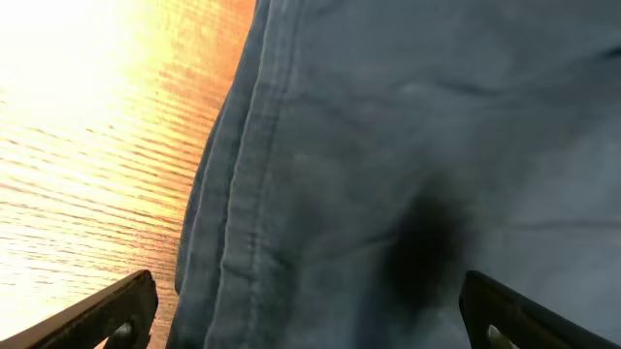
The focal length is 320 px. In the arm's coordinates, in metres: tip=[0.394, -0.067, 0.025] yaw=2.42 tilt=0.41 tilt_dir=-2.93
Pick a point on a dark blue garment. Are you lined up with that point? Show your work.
Dark blue garment: pixel (410, 164)
Where the gripper would land: (287, 246)
Error right in the image ≈ 0.053 m
Error up in the image ≈ 0.033 m
Image right, in the arm's axes = (cos(yaw), sin(yaw)) = (cos(2.42), sin(2.42)) = (-0.751, 0.661)
Image up, in the arm's axes = (-sin(yaw), cos(yaw)) = (-0.661, -0.751)
Move = error right × image right + error up × image up = 0.053 × (-0.751, 0.661) + 0.033 × (-0.661, -0.751) = (-0.062, 0.010) m
New position = tip + move = (0.394, -0.067) + (-0.062, 0.010) = (0.332, -0.057) m
Distance to move = √((-0.062)² + 0.010²) = 0.063 m
Lined up (within 0.02 m)? 0.063 ≥ 0.02, so no
